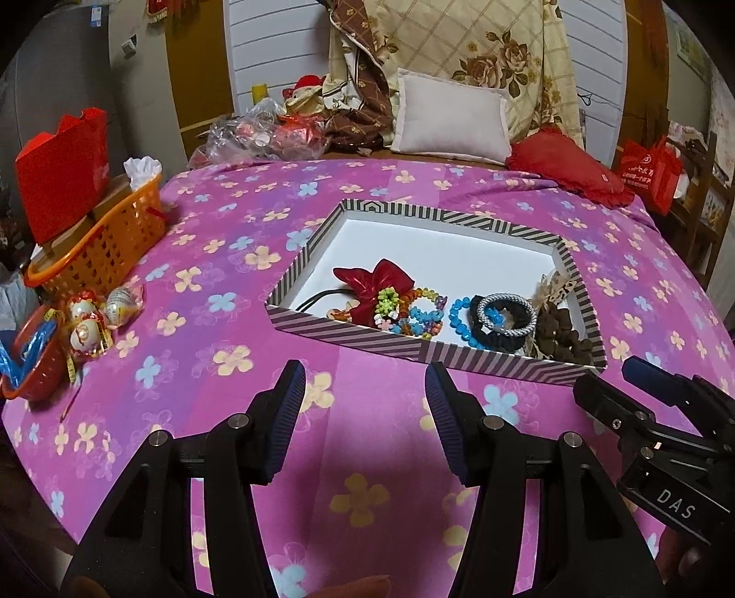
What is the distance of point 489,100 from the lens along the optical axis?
0.763m

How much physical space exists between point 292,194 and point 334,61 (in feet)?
2.263

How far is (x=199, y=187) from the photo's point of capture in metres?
0.563

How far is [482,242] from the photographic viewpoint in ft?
1.217

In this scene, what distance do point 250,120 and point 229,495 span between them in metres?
1.040

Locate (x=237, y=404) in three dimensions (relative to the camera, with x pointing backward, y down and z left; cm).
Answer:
(-21.8, 9.0, 11.0)

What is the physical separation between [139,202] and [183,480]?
0.499 metres

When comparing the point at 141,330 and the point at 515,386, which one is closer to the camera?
the point at 515,386

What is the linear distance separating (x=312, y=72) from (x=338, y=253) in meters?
0.974

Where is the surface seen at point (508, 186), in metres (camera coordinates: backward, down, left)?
(-0.498, -0.238, -0.300)

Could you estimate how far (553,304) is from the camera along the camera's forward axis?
0.256m

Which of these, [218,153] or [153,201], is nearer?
[153,201]

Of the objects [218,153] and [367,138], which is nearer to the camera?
[218,153]

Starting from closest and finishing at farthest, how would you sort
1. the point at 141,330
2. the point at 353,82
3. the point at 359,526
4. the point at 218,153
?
the point at 359,526, the point at 141,330, the point at 218,153, the point at 353,82

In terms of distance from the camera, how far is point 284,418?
8.7cm

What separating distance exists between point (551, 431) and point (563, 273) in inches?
8.62

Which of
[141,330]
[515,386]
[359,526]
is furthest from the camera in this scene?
[141,330]

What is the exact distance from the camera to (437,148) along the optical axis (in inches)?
30.73

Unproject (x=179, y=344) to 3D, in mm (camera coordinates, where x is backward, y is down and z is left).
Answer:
(-264, 48, 204)

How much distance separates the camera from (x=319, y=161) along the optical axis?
2.196ft

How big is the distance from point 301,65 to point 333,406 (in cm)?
119.9

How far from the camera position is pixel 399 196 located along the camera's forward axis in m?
0.480

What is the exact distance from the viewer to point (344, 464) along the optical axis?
0.603 ft
